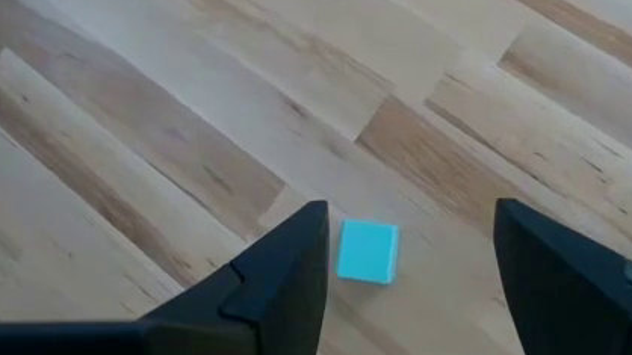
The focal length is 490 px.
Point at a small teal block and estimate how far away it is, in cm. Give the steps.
Location: (368, 251)
Edge pixels: (364, 281), (371, 223)
Size in the image = √((371 − 364)² + (281 − 223)²) = 58 px
Physical size ≈ 3.1 cm
Distance from the camera = focal length × physical size / size in the image = 490 × 3.1 / 58 = 26.2 cm
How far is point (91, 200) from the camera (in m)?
0.32
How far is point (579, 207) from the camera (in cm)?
28.3
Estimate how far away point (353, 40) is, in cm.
32.1
